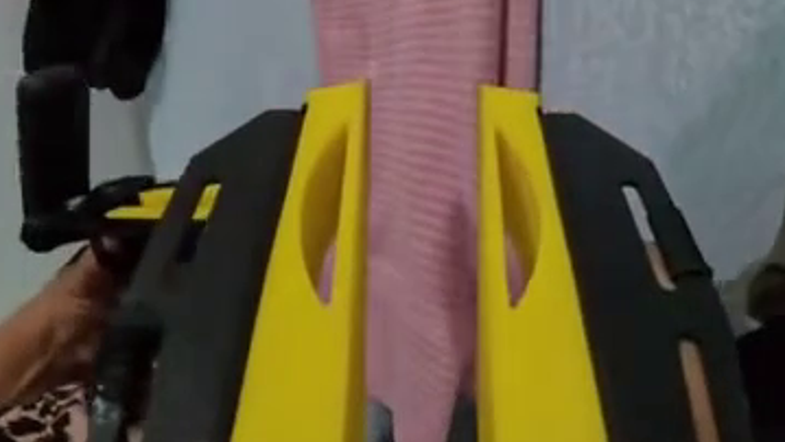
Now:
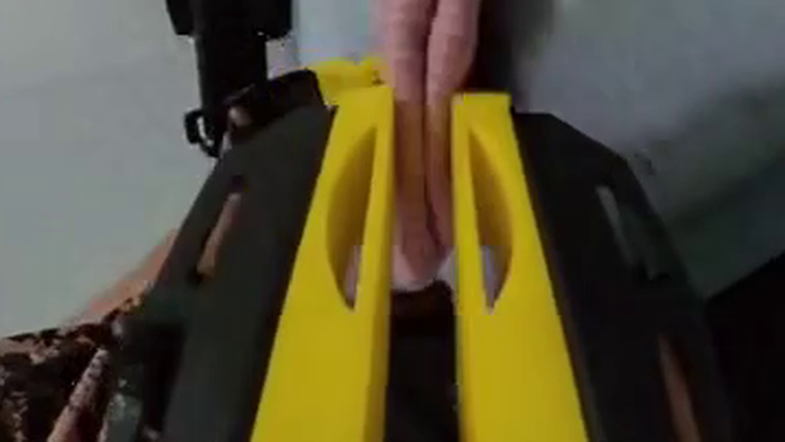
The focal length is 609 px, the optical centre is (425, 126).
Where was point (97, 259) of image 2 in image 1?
out of view
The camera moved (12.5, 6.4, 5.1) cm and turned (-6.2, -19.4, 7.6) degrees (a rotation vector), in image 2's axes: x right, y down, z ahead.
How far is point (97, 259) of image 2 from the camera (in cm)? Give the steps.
Same point in image 1: out of view, so can't triangulate
Depth by eye ≈ 166.1 cm
